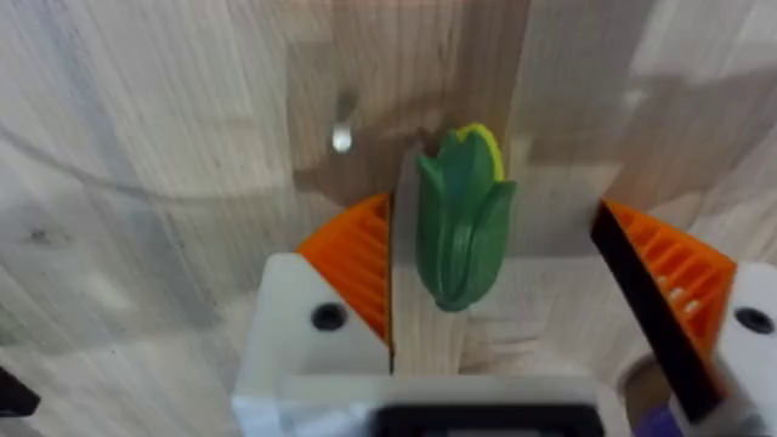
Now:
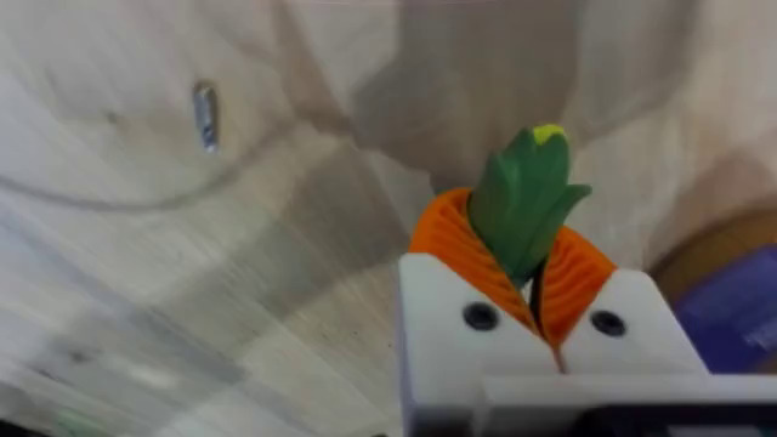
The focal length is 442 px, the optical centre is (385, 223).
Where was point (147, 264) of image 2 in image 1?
[196, 163]
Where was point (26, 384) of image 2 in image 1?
out of view
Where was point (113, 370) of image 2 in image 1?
[72, 266]
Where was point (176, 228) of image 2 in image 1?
[255, 139]
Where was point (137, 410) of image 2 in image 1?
[68, 321]
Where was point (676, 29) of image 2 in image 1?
out of view
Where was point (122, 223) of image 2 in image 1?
[199, 107]
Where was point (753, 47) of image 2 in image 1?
out of view
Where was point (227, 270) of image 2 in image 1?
[277, 207]
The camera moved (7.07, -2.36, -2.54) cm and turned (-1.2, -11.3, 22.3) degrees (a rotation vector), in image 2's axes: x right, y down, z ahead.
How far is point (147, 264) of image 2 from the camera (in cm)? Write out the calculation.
Match in image 1: (196, 163)
Lens distortion: small
Without the rotation = (196, 163) rotated by (1.2, 11.3, -22.3) degrees = (281, 213)
Parallax in x = 281 - 147 = 134 px
Pixels from centre = 281 - 385 = -104 px
Depth = (focal length * move right - pixels from centre * move ahead) / parallax = (442 * 7.07 - (-104) * (-2.54)) / 134 = (3124.94 - 264.16) / 134 = 2860.78 / 134 = 21.3 cm
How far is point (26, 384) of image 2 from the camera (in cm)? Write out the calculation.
Match in image 1: out of view, so can't triangulate
Depth by eye: about 25.0 cm
